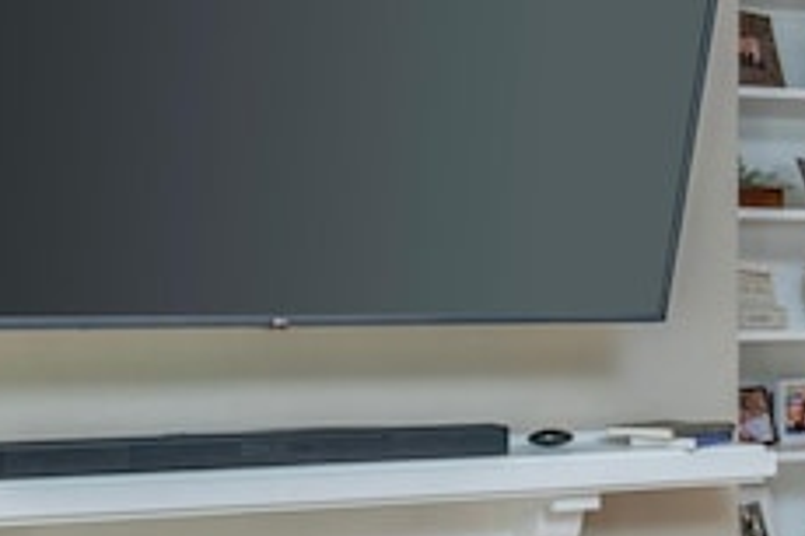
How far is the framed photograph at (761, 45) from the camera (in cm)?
342.5
